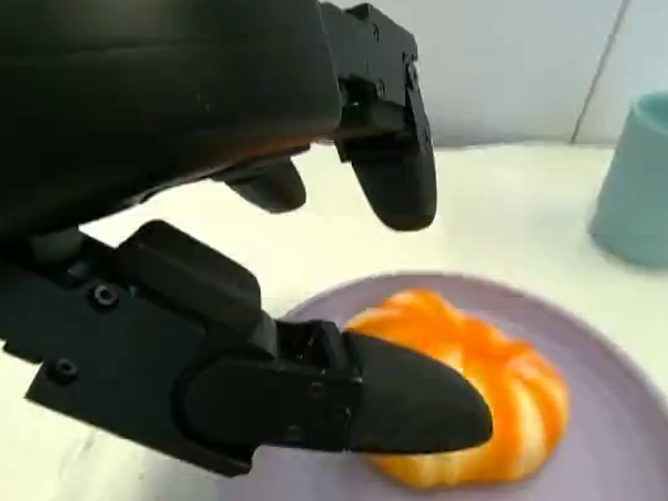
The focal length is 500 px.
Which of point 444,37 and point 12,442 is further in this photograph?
point 444,37

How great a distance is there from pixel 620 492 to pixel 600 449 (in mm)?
19

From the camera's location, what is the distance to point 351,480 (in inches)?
8.33

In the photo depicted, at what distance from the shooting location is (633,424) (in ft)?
0.705

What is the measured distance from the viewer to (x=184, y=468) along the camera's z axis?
0.223 metres

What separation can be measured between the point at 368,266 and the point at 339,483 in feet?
0.484

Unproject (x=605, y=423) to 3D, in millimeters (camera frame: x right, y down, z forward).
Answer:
(124, 79, 221)

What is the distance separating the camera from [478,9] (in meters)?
0.378

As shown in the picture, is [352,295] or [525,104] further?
[525,104]

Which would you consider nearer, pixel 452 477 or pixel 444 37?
pixel 452 477

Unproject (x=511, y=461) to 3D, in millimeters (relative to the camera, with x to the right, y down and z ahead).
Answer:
(71, 85, 196)

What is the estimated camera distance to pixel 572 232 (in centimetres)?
34.8

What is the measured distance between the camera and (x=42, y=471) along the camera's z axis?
0.222 m

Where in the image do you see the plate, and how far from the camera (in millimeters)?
(645, 461), 204 millimeters

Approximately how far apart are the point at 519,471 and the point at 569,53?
0.335 m

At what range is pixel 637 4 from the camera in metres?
0.362

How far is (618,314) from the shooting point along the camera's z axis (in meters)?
0.287

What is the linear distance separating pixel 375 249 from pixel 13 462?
0.750 feet
